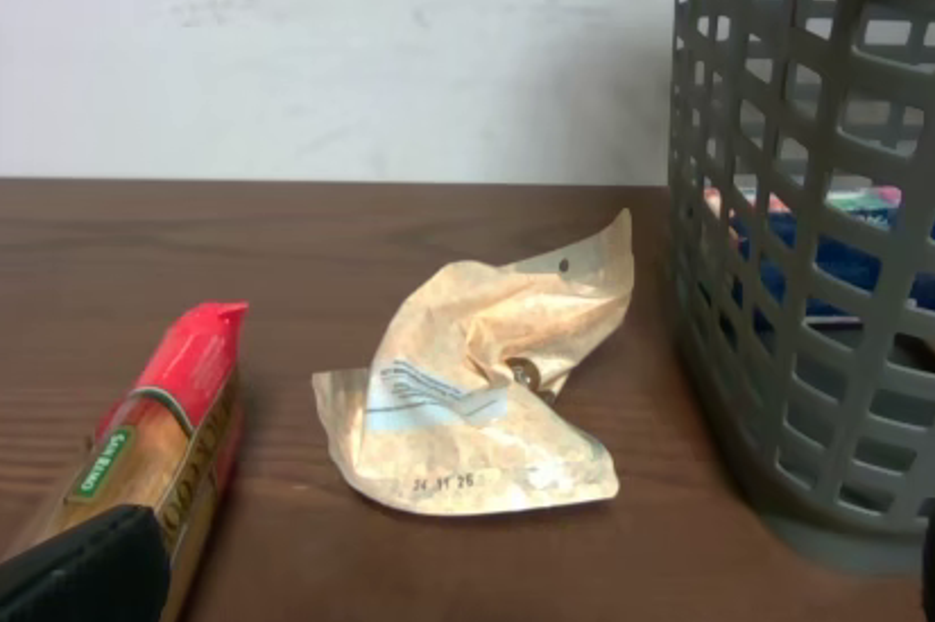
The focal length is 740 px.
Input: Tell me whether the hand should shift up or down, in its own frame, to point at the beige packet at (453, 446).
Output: Down.
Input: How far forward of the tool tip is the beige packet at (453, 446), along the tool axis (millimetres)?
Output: Around 170 mm.
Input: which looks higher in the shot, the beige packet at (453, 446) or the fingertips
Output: The beige packet at (453, 446).
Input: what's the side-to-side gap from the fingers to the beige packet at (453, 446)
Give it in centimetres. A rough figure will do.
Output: 2 cm left.
